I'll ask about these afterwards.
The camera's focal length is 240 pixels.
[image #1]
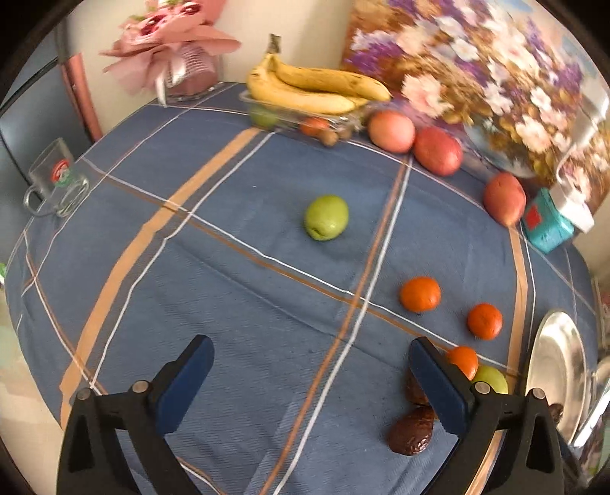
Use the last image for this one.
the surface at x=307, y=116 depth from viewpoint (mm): 266
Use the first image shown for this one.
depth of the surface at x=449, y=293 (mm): 210
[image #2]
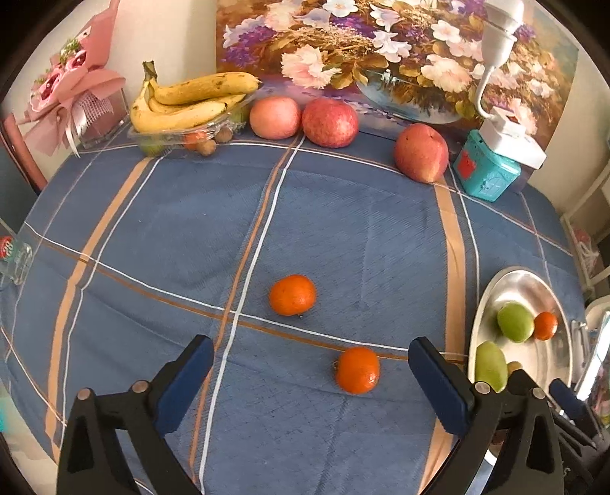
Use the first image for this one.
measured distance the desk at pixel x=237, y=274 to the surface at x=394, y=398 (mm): 173
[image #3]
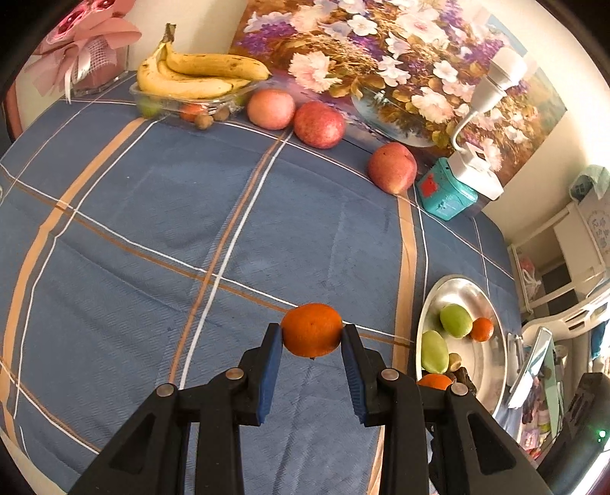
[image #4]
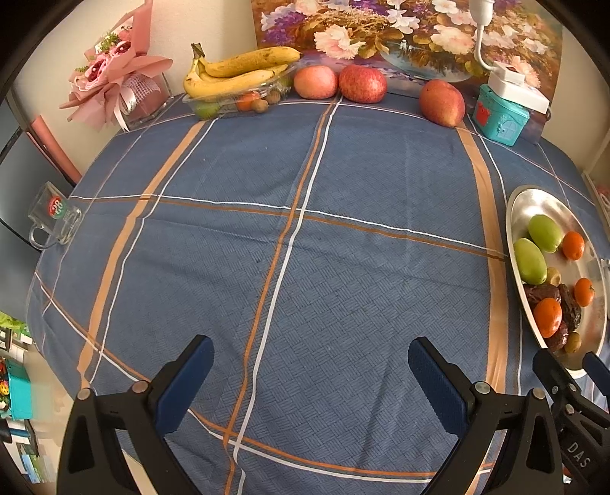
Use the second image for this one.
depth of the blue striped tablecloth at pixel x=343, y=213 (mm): 239
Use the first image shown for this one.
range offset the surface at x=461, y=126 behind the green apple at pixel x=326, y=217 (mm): 65
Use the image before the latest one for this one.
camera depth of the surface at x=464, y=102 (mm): 255
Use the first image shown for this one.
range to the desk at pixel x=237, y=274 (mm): 201
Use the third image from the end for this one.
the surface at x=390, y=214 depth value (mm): 241
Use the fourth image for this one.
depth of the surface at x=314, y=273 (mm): 195
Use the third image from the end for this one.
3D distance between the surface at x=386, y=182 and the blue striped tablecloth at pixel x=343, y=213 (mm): 81
